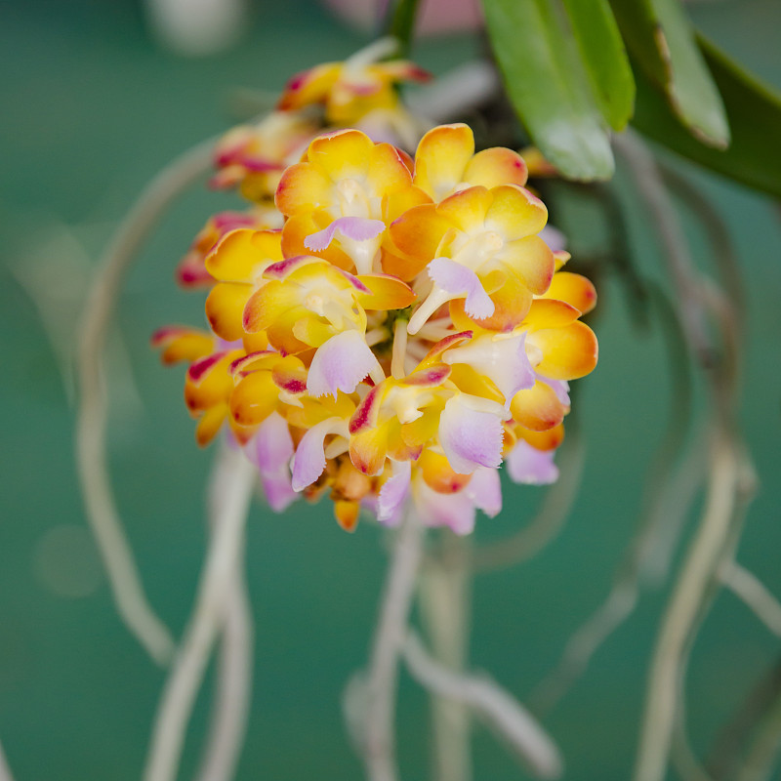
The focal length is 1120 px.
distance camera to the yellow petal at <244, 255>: 20 centimeters
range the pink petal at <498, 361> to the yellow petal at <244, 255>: 5 centimeters
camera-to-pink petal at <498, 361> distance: 19 centimeters
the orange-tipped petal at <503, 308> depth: 19 centimeters
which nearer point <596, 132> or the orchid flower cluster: the orchid flower cluster
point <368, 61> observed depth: 27 centimeters
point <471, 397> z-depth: 19 centimeters
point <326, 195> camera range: 20 centimeters
